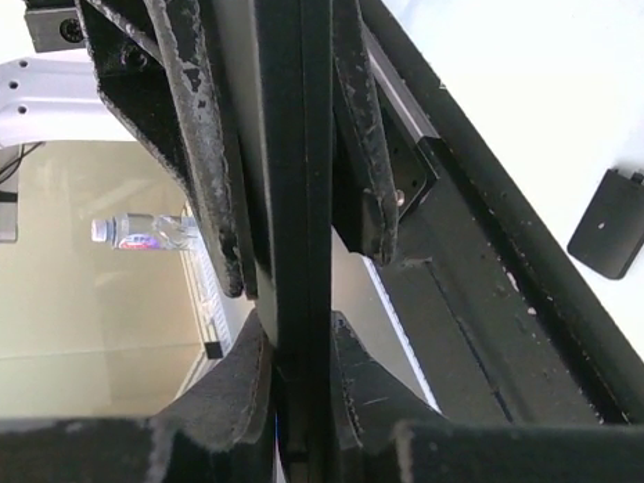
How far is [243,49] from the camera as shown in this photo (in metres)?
0.064

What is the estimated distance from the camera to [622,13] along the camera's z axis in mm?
319

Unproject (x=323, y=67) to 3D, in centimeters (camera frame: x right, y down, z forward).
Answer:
(0.0, -2.0, 6.2)

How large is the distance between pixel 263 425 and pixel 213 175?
3.9 cm

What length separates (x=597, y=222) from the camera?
1.055 feet

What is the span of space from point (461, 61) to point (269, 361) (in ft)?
1.255

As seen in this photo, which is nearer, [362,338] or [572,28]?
[572,28]

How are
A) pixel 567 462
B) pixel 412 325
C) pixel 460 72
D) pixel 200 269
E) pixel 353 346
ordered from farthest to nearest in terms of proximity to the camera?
pixel 200 269 > pixel 412 325 > pixel 460 72 > pixel 353 346 > pixel 567 462

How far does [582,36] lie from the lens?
0.341 metres

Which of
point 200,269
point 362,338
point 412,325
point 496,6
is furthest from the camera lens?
point 200,269

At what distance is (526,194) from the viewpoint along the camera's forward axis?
0.373 metres

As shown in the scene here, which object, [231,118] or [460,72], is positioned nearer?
[231,118]

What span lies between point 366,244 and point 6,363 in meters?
1.533

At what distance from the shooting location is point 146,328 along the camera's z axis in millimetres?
1512

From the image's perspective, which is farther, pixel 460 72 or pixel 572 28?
pixel 460 72

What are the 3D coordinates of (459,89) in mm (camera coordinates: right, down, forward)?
(108, -120, 430)

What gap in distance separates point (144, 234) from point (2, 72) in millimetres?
474

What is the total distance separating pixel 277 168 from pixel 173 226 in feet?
2.745

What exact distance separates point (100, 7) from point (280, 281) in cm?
7.5

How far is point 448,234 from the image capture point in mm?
430

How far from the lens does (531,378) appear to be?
361 mm

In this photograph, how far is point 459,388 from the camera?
1.359ft

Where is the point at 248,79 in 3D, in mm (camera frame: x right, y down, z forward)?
(-9, -19, 65)
